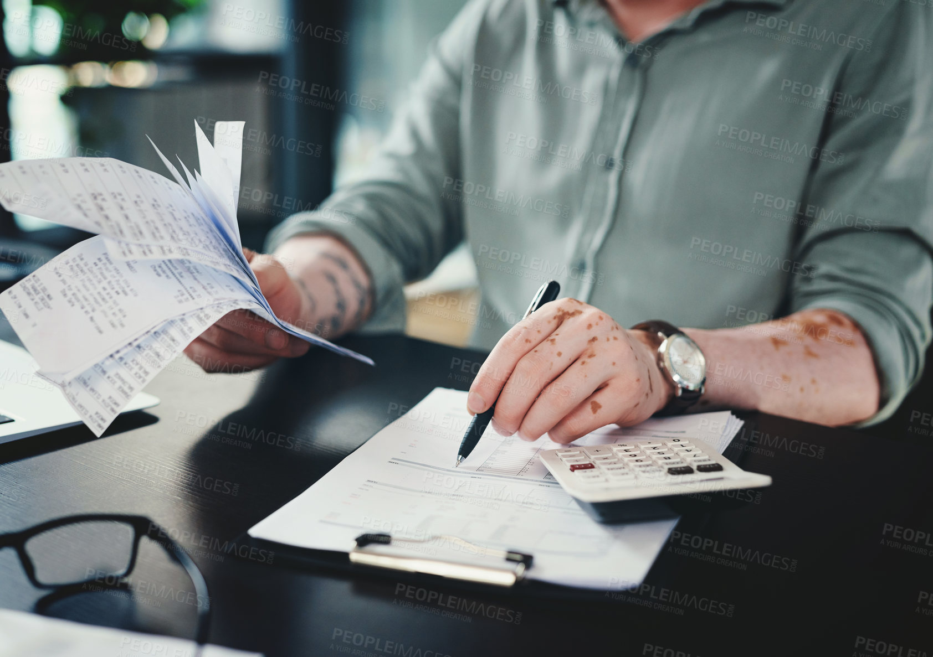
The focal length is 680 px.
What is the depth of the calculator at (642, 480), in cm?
48.1
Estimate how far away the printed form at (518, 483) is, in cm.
47.1
